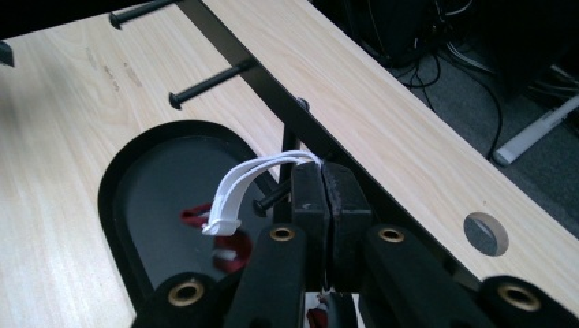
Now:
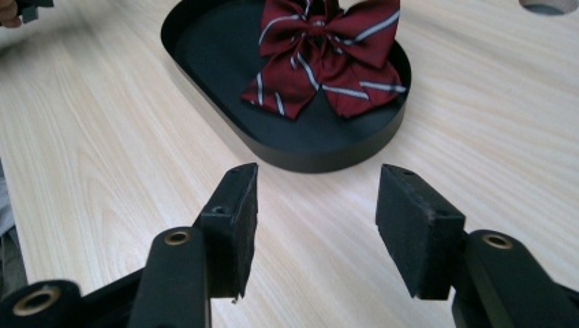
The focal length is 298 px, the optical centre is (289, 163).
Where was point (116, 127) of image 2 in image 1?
[17, 312]
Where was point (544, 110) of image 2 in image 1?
out of view
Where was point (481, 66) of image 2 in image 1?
hidden
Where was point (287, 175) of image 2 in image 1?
out of view
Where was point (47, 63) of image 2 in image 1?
out of view
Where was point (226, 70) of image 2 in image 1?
[169, 248]
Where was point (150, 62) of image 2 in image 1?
[81, 204]
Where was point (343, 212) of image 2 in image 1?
out of view
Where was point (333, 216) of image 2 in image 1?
out of view
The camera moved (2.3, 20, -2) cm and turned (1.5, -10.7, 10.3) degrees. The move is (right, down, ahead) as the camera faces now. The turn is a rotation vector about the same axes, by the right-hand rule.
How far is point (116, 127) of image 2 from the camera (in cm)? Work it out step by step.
In image 1: (17, 312)
Lens distortion: small
Without the rotation = (17, 312) rotated by (-1.5, 10.7, -10.3) degrees = (128, 339)
Parallax in y = 339 - 127 = 212 px
Pixels from centre = 339 - 163 = 176 px
Depth = (focal length * move down - pixels from centre * move ahead) / parallax = (298 * 20 - 176 * (-2)) / 212 = (5960 - (-352)) / 212 = 6312 / 212 = 29.8 cm
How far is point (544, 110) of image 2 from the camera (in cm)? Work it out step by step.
In image 1: out of view, so can't triangulate
Estimated depth: about 22.9 cm
